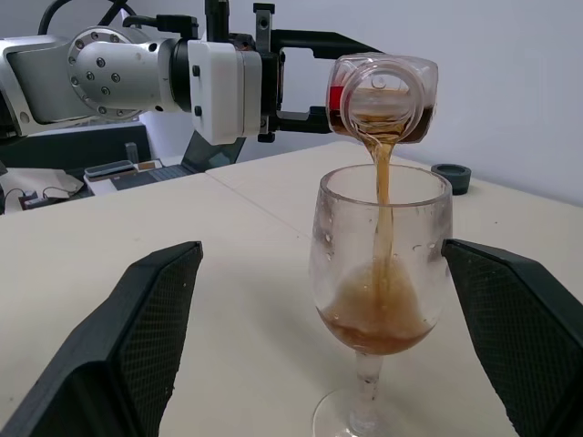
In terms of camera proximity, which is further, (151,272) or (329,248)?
(329,248)

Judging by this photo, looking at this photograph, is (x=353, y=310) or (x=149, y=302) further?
(x=353, y=310)

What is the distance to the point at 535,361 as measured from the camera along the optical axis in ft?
0.214

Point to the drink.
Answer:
[382,191]

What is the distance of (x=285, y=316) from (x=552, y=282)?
0.900ft

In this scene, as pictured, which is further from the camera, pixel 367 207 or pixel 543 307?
pixel 367 207

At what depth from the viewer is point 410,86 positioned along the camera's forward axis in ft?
0.491

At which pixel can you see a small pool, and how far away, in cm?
(375, 326), 16.6 cm

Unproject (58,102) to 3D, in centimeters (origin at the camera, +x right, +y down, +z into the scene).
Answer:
(-15.0, -7.7, 23.4)

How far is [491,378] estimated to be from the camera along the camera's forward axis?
0.079 metres

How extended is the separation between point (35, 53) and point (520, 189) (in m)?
0.688

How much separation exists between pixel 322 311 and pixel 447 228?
7.3 centimetres

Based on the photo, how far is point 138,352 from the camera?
6.2 centimetres

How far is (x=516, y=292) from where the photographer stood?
71 mm

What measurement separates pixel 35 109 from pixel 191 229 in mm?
274

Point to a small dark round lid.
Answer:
(451, 176)

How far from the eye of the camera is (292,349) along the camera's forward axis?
29.2 centimetres

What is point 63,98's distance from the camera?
0.768ft

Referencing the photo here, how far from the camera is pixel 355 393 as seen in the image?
0.253m

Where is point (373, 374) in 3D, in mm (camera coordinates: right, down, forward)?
(52, 94, 216)
